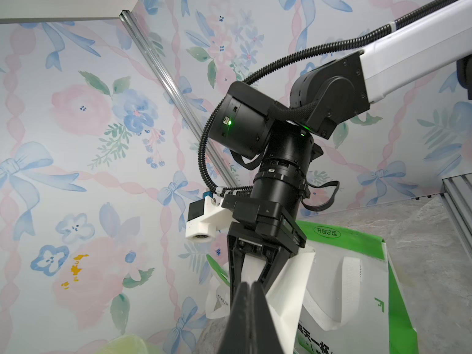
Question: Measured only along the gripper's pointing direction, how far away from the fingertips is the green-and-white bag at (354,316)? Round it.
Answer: 13 cm

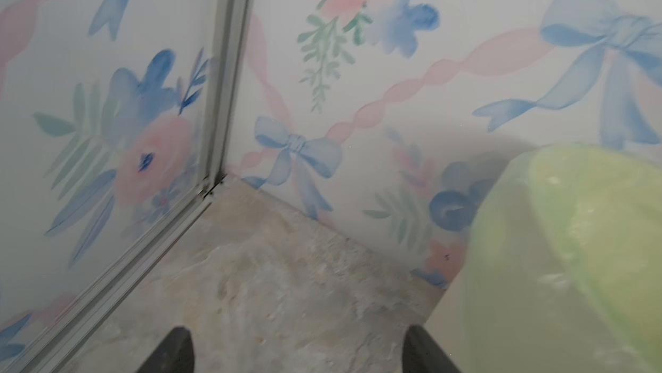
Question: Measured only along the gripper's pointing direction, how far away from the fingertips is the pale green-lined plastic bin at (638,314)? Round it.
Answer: 15 cm

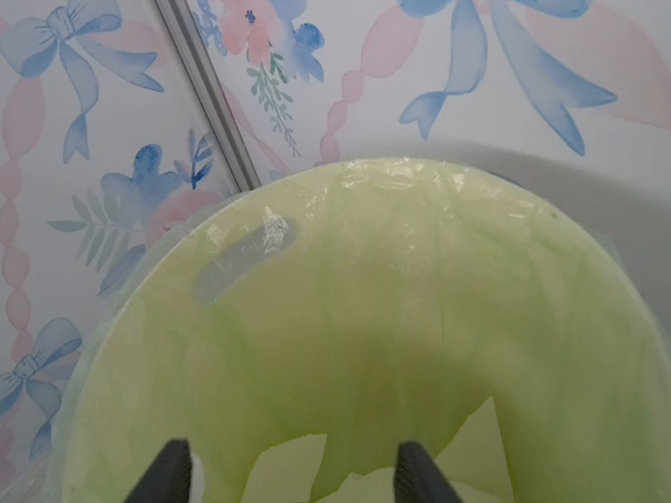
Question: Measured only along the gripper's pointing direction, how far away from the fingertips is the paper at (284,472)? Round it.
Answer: 17 cm

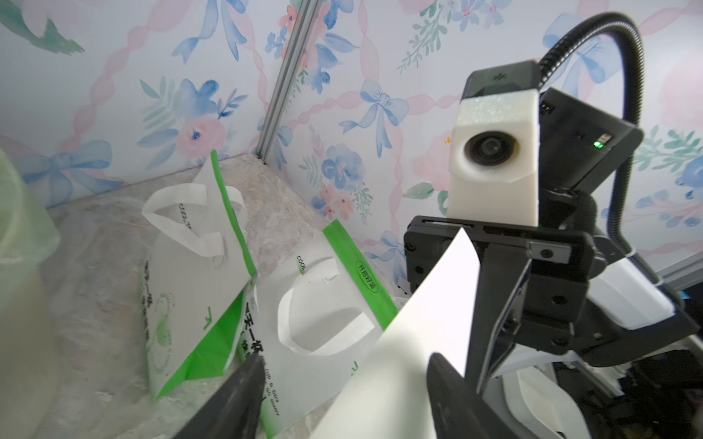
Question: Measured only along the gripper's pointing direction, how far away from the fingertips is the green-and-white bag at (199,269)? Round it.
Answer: 18 cm

